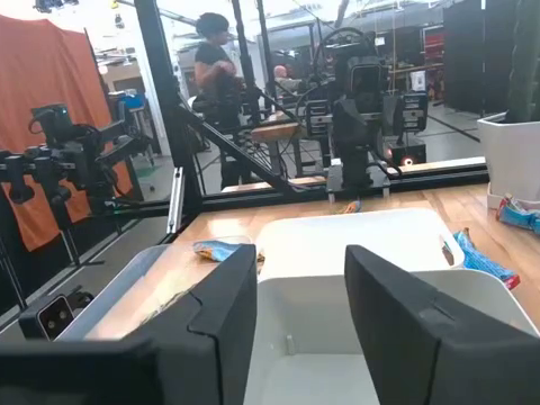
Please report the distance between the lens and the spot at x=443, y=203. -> It's about 0.647m away.
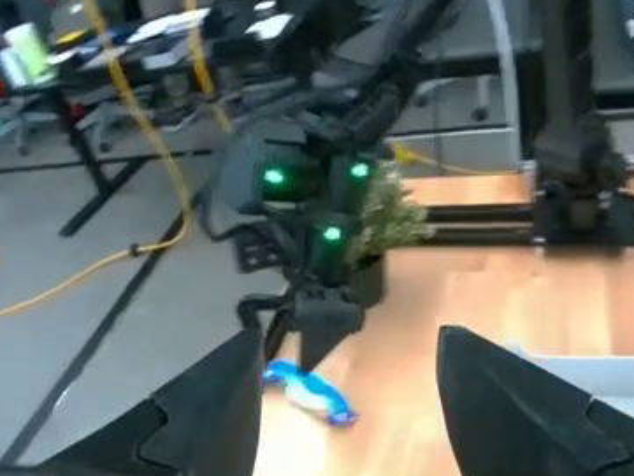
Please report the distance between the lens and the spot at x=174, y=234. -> It's about 2.799m away.
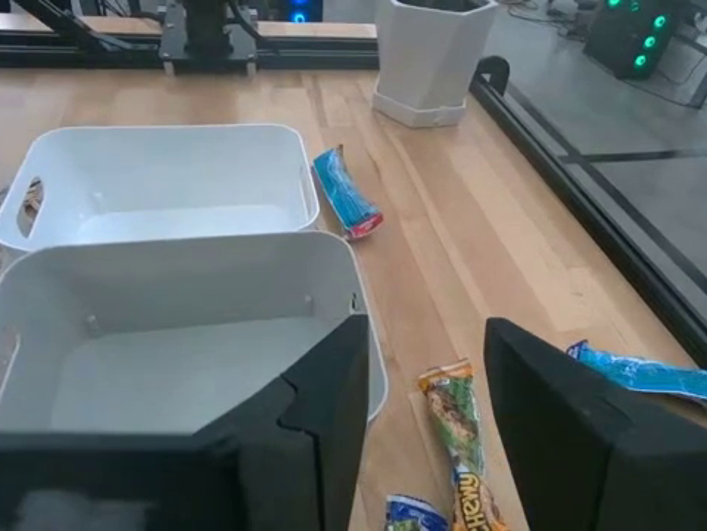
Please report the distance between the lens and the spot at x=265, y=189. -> It's about 0.448m away.
